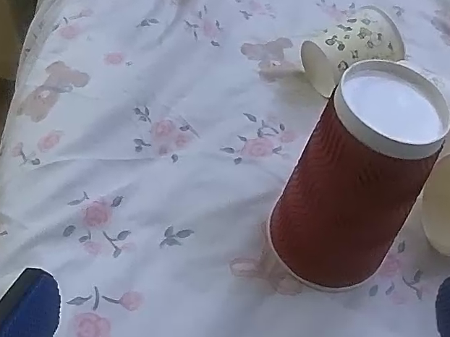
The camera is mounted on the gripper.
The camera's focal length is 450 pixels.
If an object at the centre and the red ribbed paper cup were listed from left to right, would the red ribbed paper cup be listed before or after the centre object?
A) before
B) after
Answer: B
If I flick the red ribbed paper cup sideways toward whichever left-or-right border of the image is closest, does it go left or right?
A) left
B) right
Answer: B
